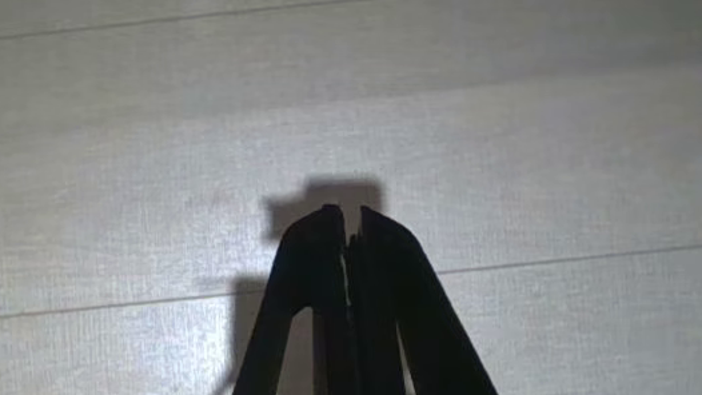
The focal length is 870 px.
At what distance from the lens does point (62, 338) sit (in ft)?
1.93

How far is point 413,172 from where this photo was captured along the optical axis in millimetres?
619

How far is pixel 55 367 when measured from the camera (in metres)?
0.59

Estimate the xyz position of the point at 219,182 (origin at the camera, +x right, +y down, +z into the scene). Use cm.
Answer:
(-9.3, -1.0, 61.0)

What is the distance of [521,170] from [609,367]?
14.9cm

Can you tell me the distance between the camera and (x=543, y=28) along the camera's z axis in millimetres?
636

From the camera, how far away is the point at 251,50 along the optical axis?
0.62 metres

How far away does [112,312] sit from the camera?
59.4cm

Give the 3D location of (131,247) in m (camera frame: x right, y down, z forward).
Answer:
(-0.154, 0.035, 0.600)

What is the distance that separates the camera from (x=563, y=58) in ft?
2.08

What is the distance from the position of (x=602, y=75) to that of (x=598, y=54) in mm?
15

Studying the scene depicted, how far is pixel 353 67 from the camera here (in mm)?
625

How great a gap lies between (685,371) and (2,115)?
509mm

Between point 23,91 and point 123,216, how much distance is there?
11.4 cm

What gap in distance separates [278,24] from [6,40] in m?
0.19

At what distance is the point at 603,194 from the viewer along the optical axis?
0.63 meters

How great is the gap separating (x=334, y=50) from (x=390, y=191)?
10.7 cm

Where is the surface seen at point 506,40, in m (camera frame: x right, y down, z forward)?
(0.107, -0.108, 0.634)
